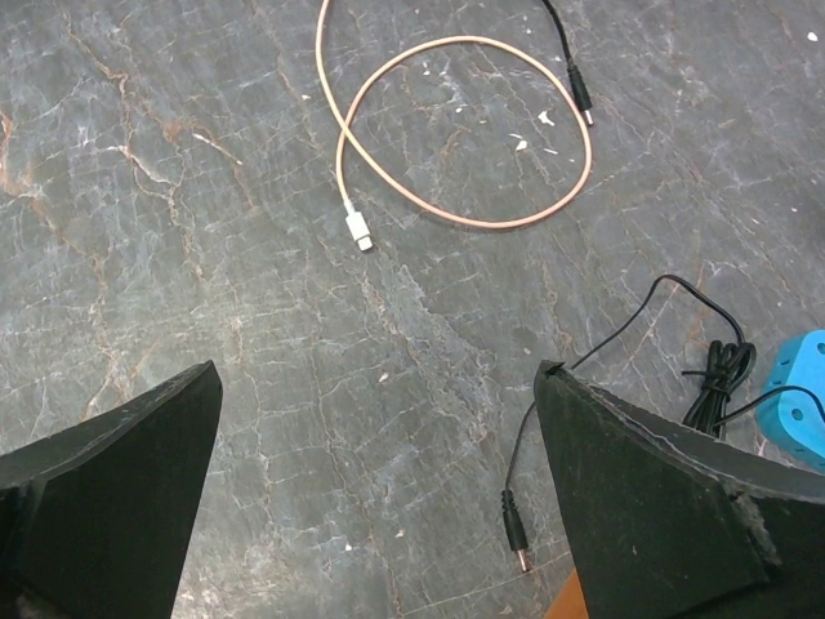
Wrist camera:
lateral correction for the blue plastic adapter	Right.
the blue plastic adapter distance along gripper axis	7.3 centimeters.
